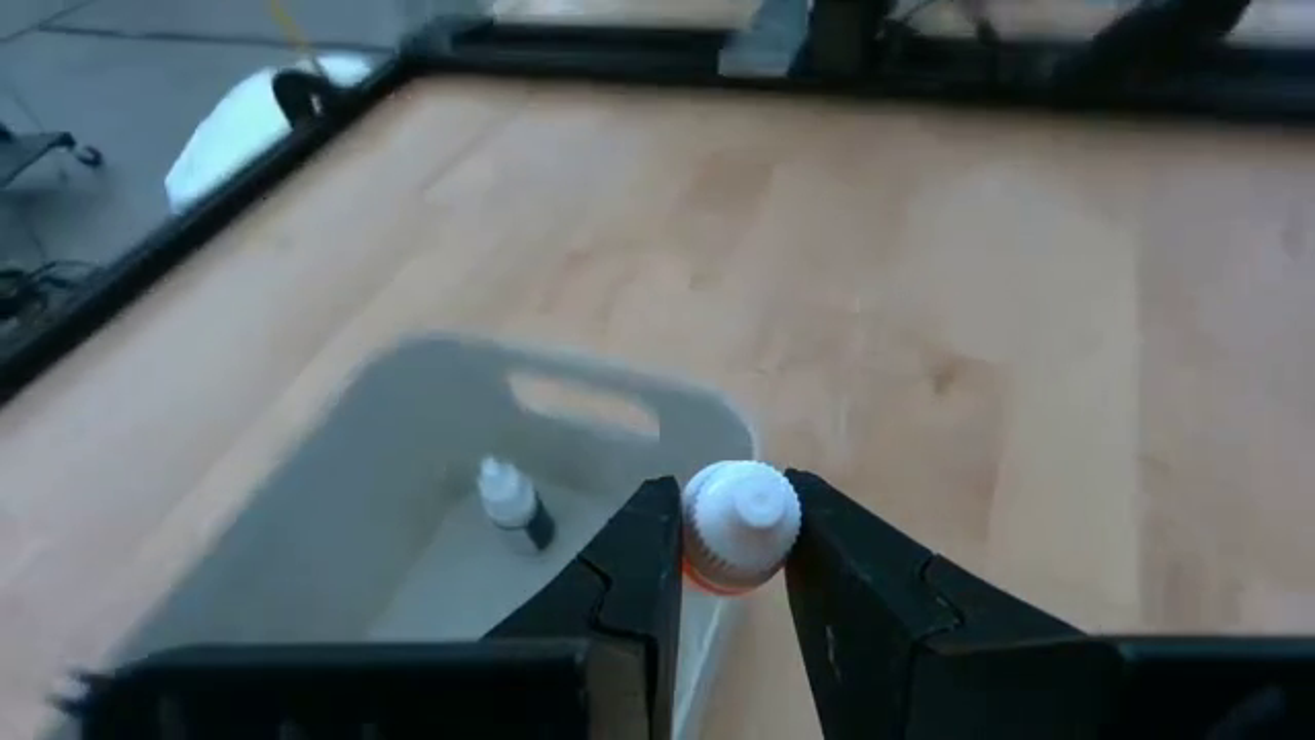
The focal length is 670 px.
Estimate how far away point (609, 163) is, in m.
0.44
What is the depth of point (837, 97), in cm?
45.1
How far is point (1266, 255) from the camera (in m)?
0.30
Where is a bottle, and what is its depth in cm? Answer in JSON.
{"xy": [734, 523], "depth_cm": 8.3}
